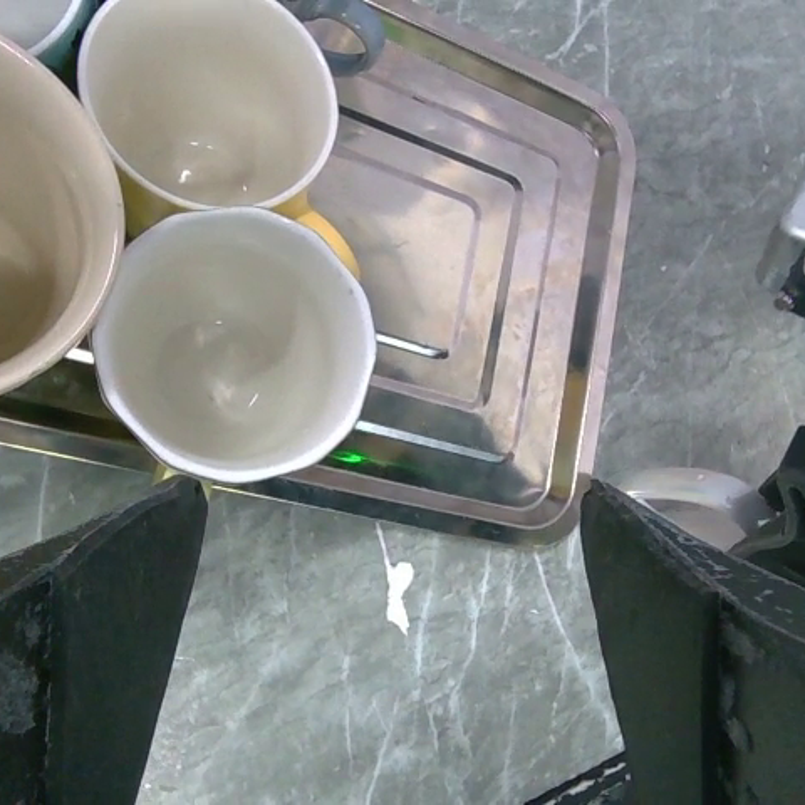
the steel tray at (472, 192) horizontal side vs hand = Right
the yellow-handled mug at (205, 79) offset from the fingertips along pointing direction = 18.5 cm
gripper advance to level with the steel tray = 24.9 cm
